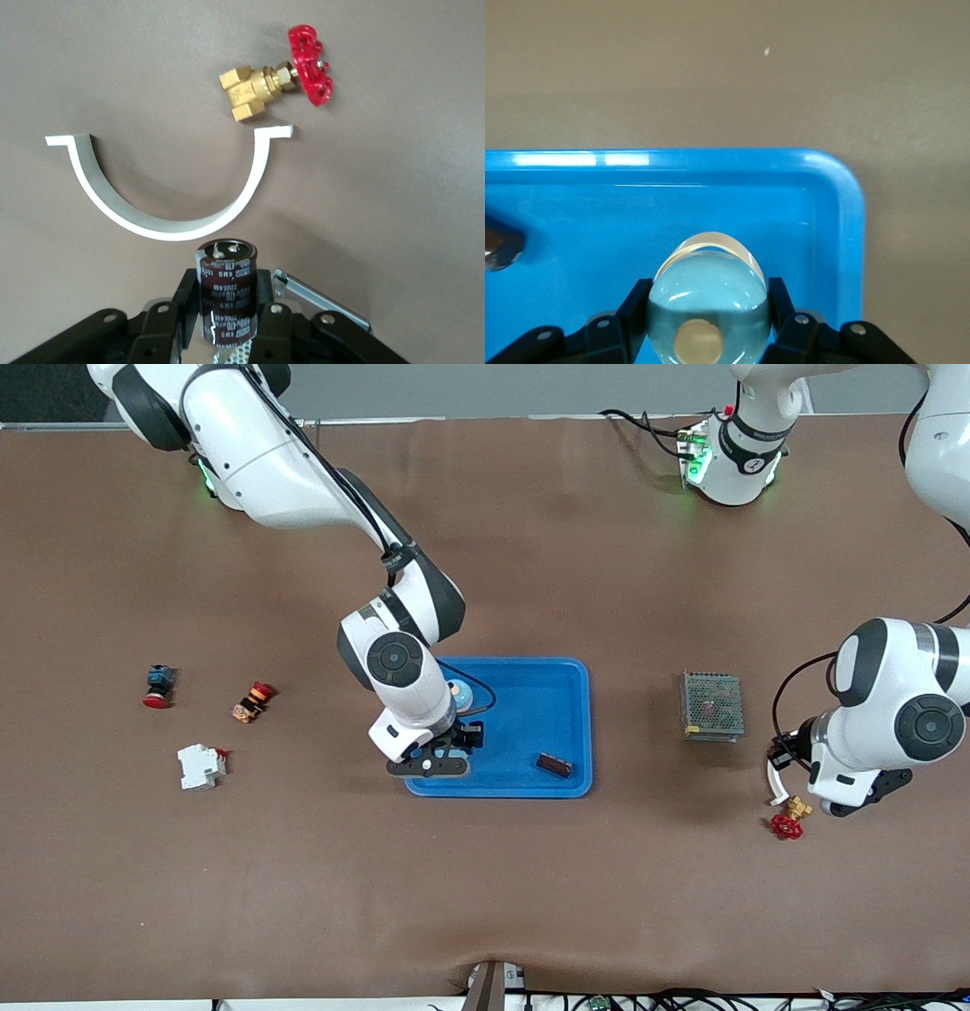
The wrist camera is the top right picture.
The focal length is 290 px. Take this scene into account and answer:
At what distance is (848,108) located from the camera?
0.195 meters

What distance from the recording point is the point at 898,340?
19.9cm

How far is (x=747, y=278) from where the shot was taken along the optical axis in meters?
0.131

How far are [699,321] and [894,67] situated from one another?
192 mm

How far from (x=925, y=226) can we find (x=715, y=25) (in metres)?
0.197

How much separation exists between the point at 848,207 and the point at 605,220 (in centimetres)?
16.7

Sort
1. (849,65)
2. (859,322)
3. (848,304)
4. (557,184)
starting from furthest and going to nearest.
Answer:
(557,184)
(849,65)
(848,304)
(859,322)

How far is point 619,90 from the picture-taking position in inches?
8.30

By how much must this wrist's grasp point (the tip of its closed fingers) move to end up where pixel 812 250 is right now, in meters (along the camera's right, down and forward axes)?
(0.067, -0.014, 0.034)

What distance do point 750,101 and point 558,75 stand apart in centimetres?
14.4

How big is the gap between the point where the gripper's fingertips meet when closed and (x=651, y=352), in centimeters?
9.8

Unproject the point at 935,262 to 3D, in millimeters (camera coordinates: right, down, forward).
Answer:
(138, 53, 194)

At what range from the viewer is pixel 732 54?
0.201 m

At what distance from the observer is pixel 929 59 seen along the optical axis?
0.188 metres

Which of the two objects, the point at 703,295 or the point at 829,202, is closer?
the point at 703,295

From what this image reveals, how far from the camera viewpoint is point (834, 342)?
0.105m

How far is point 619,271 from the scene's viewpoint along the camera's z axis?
21.6 centimetres

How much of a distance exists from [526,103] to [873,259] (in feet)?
0.905

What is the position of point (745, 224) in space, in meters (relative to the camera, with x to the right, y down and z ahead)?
(0.012, 0.029, 0.204)

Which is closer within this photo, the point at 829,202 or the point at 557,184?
the point at 829,202

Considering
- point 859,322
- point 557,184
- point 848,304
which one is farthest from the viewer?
point 557,184

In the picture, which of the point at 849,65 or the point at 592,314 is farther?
the point at 592,314

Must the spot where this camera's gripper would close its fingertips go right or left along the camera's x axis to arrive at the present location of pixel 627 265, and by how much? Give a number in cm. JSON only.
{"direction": "left", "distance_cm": 6.4}

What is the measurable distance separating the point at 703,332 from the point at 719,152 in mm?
96

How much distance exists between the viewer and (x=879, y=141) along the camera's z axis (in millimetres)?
194

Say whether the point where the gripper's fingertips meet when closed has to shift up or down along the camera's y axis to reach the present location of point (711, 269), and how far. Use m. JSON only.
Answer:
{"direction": "up", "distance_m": 0.022}

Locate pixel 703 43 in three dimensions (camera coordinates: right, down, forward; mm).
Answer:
(-18, -97, 203)
